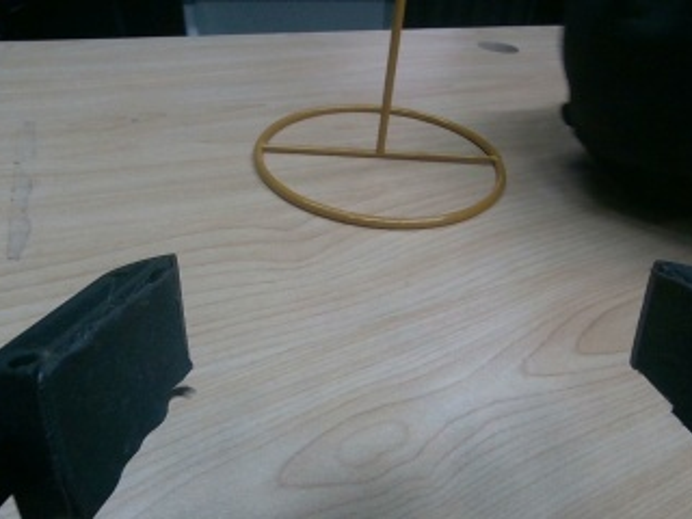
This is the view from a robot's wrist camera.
pixel <310, 107> observed depth ... 36.8 cm.
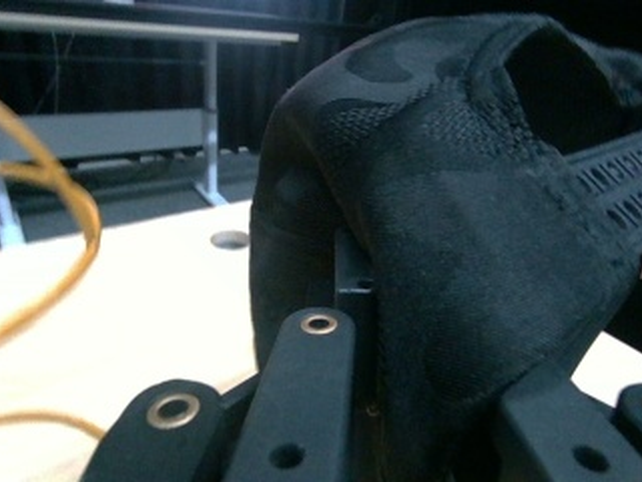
pixel <119, 264> observed depth ... 46.2 cm.
